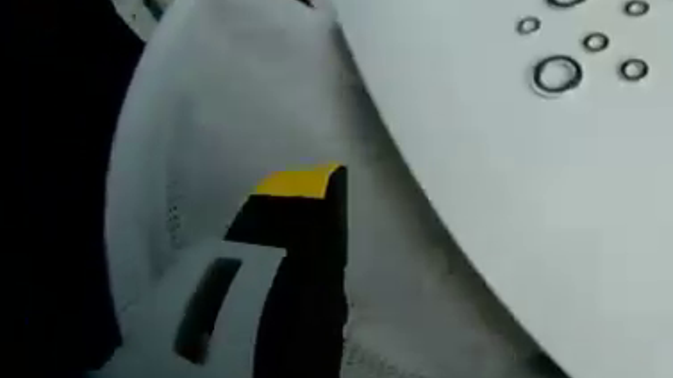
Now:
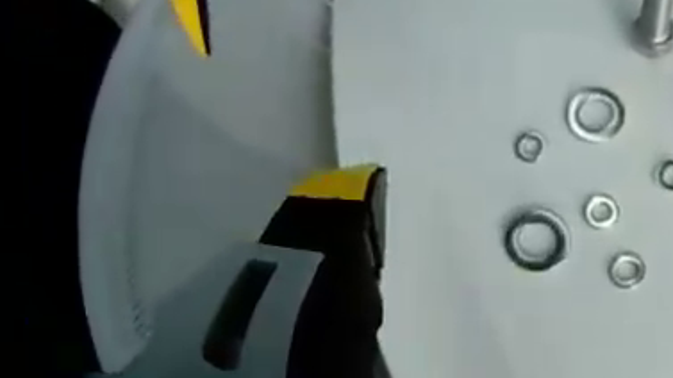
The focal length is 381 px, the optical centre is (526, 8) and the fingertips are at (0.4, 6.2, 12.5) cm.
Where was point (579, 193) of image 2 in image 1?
[577, 38]
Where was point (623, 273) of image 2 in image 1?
[633, 74]
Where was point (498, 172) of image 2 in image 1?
[511, 46]
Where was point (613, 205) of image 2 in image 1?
[605, 38]
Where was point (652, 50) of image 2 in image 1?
out of view
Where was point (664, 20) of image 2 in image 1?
out of view
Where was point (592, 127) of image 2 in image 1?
[568, 2]
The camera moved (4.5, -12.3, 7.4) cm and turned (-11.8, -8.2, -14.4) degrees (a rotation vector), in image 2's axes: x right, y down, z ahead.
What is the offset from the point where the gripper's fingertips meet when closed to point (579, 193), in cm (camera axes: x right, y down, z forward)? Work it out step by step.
Same point in image 1: (577, 38)
Lens distortion: too large to triangulate
Depth ≈ 19.0 cm
Right of the camera ≈ 2.9 cm
Down from the camera ≈ 10.1 cm
From the fingertips = (right, down, depth) - fingertips = (2.9, 10.1, 19.0) - (0.4, 6.2, 12.5) = (2.5, 3.9, 6.5) cm
Between the fingers? no
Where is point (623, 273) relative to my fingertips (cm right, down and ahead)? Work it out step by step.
Same point in image 1: (633, 74)
Lens distortion: too large to triangulate
Depth ≈ 15.6 cm
Right of the camera ≈ 5.0 cm
Down from the camera ≈ 13.6 cm
From the fingertips = (right, down, depth) - fingertips = (5.0, 13.6, 15.6) - (0.4, 6.2, 12.5) = (4.6, 7.4, 3.1) cm
Between the fingers? no
